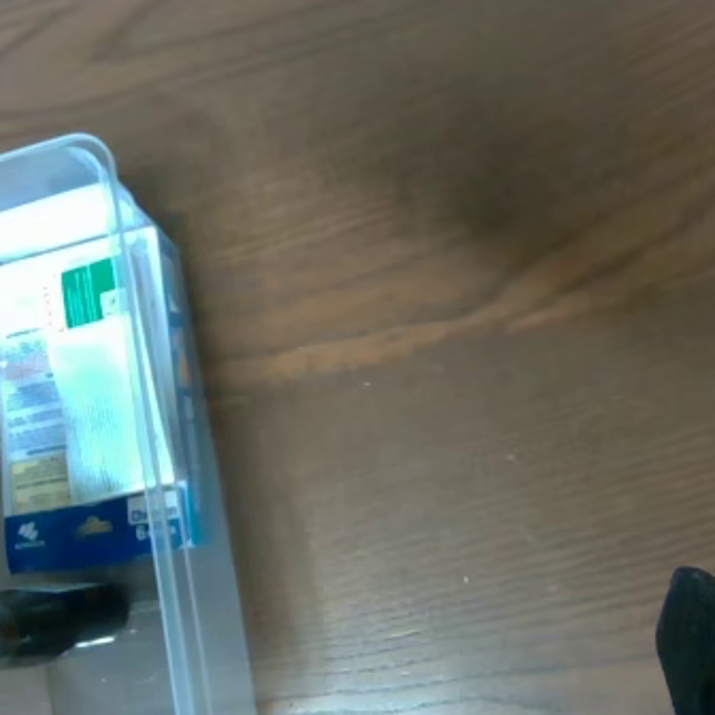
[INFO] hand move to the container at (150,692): 9 centimeters to the left, 23 centimeters down and 18 centimeters forward
